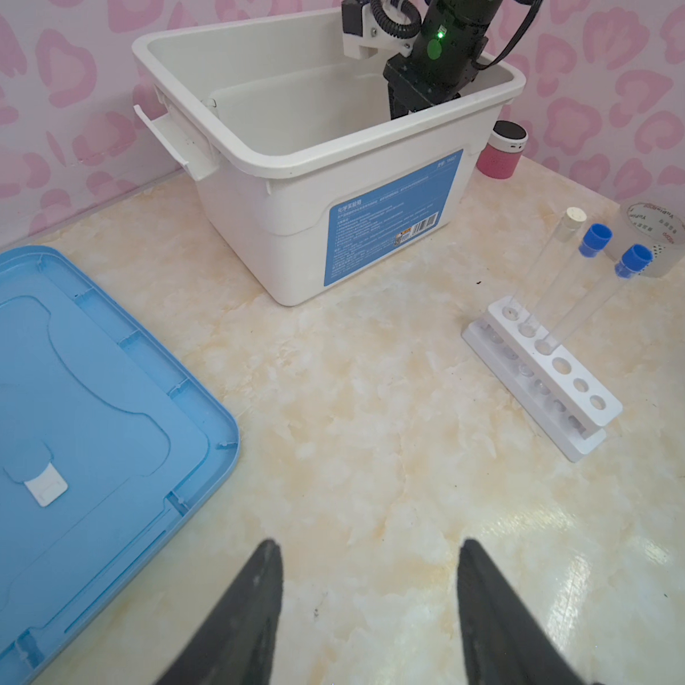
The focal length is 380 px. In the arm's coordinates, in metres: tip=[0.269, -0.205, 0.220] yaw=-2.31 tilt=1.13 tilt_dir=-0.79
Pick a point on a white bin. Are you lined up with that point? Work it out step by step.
White bin: pixel (307, 196)
Where the gripper would land if it went straight down: (330, 626)
Offset right in the image ≈ -0.034 m
Offset up in the image ≈ 0.252 m
Image right, in the arm's axes = (cos(yaw), sin(yaw)) = (cos(-2.31), sin(-2.31)) = (-0.674, -0.739)
Image up, in the arm's axes = (-sin(yaw), cos(yaw)) = (0.739, -0.674)
Move = offset right × image right + offset up × image up = -0.034 × (-0.674, -0.739) + 0.252 × (0.739, -0.674) = (0.209, -0.145) m
New position = tip + move = (0.269, -0.205) + (0.209, -0.145) = (0.478, -0.350) m
Distance to move = √(0.209² + (-0.145)²) = 0.254 m
Lined up (within 0.02 m)? 0.254 ≥ 0.02, so no
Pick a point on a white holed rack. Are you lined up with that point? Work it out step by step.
White holed rack: pixel (582, 409)
Where the gripper would land if it went straight down: (330, 626)
Offset right in the image ≈ 0.205 m
Offset up in the image ≈ 0.136 m
Image right, in the arm's axes = (cos(yaw), sin(yaw)) = (cos(-2.31), sin(-2.31)) = (-0.674, -0.739)
Image up, in the arm's axes = (-sin(yaw), cos(yaw)) = (0.739, -0.674)
Move = offset right × image right + offset up × image up = 0.205 × (-0.674, -0.739) + 0.136 × (0.739, -0.674) = (-0.038, -0.243) m
New position = tip + move = (0.269, -0.205) + (-0.038, -0.243) = (0.231, -0.448) m
Distance to move = √((-0.038)² + (-0.243)²) = 0.246 m
Lined up (within 0.02 m)? 0.246 ≥ 0.02, so no
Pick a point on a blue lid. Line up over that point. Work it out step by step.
Blue lid: pixel (10, 415)
Where the gripper would land if it went straight down: (330, 626)
Offset right in the image ≈ -0.266 m
Offset up in the image ≈ 0.133 m
Image right, in the arm's axes = (cos(yaw), sin(yaw)) = (cos(-2.31), sin(-2.31)) = (-0.674, -0.739)
Image up, in the arm's axes = (-sin(yaw), cos(yaw)) = (0.739, -0.674)
Move = offset right × image right + offset up × image up = -0.266 × (-0.674, -0.739) + 0.133 × (0.739, -0.674) = (0.278, 0.107) m
New position = tip + move = (0.269, -0.205) + (0.278, 0.107) = (0.547, -0.098) m
Distance to move = √(0.278² + 0.107²) = 0.298 m
Lined up before moving (within 0.02 m)? 0.298 ≥ 0.02, so no
